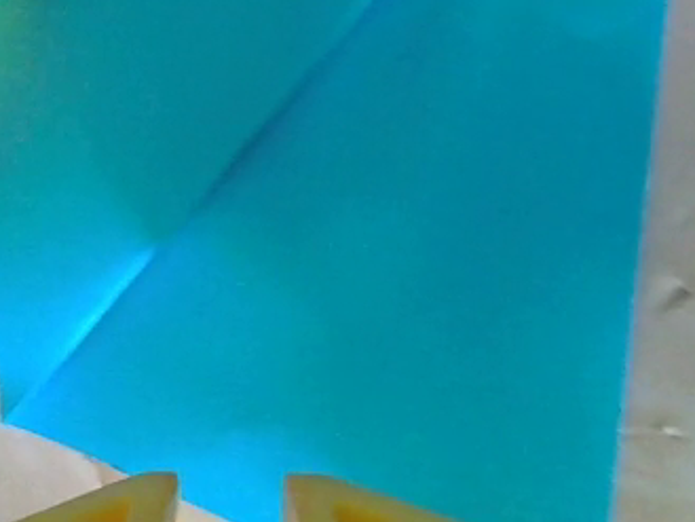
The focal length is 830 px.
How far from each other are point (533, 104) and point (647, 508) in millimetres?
40

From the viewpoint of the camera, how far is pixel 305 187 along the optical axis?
0.093m

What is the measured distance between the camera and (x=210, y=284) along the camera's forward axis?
106mm

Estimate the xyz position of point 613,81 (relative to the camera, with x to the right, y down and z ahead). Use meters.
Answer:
(0.023, -0.016, 0.074)

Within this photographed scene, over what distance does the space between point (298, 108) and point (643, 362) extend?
0.042 meters

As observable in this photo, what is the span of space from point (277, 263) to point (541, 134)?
35 mm

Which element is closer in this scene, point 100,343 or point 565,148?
point 565,148

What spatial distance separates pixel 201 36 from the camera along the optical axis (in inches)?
3.74

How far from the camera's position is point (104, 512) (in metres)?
0.080

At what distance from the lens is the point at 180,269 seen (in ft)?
0.355

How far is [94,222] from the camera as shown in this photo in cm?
11.5

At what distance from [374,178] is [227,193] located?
0.021 m

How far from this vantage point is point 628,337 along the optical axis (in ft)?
0.265

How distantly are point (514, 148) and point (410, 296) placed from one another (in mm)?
20

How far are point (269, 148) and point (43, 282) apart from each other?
5.2 cm

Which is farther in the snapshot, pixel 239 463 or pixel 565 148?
pixel 239 463

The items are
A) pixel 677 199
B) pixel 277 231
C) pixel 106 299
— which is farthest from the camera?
pixel 106 299

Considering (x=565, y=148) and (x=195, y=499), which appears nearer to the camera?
(x=565, y=148)

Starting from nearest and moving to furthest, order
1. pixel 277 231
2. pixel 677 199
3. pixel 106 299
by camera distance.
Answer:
1. pixel 677 199
2. pixel 277 231
3. pixel 106 299

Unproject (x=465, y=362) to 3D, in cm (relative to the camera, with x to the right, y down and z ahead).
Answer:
(1.2, 1.0, 9.0)

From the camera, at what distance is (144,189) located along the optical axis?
108 millimetres

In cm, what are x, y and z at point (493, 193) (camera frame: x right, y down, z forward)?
(1.4, -0.7, 8.3)

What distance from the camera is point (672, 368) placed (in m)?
0.080
